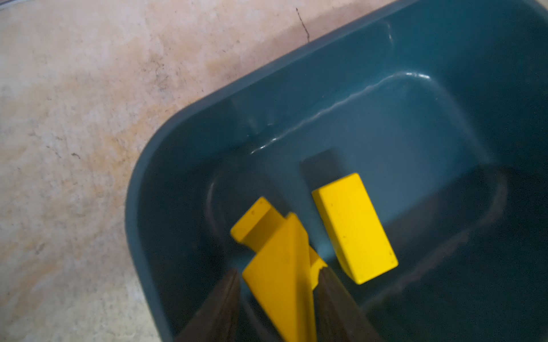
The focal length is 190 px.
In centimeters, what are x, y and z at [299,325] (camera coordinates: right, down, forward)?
(0.9, 6.1, 8.1)

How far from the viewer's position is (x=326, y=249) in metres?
0.142

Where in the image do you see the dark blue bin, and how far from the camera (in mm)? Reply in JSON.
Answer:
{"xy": [208, 100], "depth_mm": 91}

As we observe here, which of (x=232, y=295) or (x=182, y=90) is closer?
(x=232, y=295)

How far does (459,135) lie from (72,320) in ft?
1.051

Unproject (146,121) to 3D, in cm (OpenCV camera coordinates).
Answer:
(-10.8, -3.7, 16.0)

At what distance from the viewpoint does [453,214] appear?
148 millimetres

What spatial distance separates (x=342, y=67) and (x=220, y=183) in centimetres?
11.3

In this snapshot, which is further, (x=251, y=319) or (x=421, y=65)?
(x=421, y=65)

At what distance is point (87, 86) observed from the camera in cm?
16.4

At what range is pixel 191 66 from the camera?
169 millimetres

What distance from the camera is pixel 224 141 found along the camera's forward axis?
0.398 feet

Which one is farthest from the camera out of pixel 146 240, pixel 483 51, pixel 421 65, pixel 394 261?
pixel 421 65

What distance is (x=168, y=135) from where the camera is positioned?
0.088m

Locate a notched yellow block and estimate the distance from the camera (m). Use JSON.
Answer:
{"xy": [255, 225], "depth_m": 0.119}

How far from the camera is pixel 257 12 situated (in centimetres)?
17.9

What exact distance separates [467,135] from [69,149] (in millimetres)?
323

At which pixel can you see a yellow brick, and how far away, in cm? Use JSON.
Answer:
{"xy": [354, 228], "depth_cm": 11.8}

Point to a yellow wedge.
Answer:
(281, 290)

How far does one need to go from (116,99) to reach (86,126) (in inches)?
1.20

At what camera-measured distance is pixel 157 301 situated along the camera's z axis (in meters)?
0.077
